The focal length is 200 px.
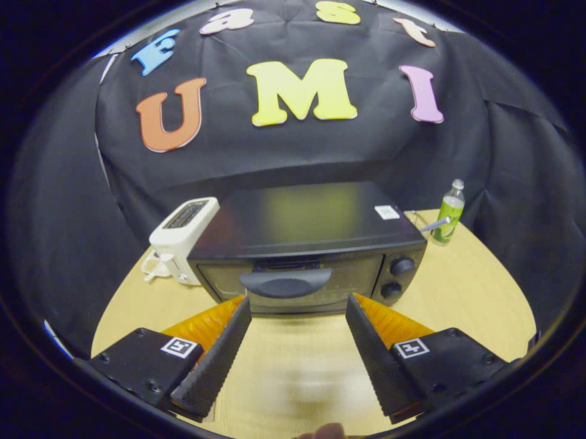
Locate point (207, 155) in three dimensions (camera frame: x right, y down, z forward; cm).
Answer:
(-29.1, -24.6, 58.4)

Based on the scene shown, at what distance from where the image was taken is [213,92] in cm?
48.4

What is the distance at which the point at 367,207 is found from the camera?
29.2cm

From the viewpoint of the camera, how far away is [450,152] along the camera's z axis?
1.874 feet

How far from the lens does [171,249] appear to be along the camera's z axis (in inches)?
13.11

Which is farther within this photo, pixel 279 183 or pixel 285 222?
pixel 279 183

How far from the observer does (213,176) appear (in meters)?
0.616

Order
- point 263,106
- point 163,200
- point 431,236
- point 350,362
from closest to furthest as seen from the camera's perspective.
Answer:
1. point 350,362
2. point 431,236
3. point 263,106
4. point 163,200

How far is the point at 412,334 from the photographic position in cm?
7.4

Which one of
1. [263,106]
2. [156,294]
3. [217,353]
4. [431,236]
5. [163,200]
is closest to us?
[217,353]

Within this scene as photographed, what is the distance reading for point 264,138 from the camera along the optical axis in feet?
1.894

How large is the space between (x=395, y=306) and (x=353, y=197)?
0.255m

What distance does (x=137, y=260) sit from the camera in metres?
0.683

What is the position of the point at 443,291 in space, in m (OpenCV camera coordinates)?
(0.322, 0.178, 0.299)

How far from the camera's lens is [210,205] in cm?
44.5

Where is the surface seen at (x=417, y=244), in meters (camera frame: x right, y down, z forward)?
(0.156, 0.036, 0.210)

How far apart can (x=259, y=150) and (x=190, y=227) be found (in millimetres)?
373

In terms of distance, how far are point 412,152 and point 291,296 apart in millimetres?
709

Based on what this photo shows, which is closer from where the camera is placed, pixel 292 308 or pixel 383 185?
pixel 292 308

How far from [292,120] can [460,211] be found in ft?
1.895

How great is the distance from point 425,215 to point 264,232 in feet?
1.922

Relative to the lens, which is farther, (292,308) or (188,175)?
(188,175)

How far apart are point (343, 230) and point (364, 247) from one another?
4.2 centimetres
